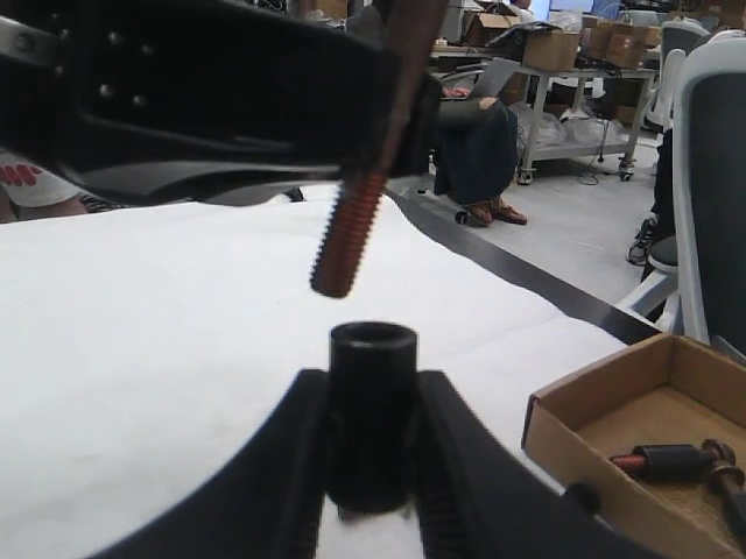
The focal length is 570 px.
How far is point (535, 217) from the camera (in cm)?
305.5
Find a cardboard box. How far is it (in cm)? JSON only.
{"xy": [487, 26], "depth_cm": 354.4}
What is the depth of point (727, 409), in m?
0.399
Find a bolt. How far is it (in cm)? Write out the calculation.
Position in the image: (664, 462)
Edges: (671, 445), (674, 478)
Size in pixels = sqrt((674 - 671)**2 + (478 - 445)**2) = 33 px
Real size ~ 1.9 cm
Depth = focal length * real size / size in pixels = 570 * 1.9 / 33 = 32.8 cm
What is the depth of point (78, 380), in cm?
38.6
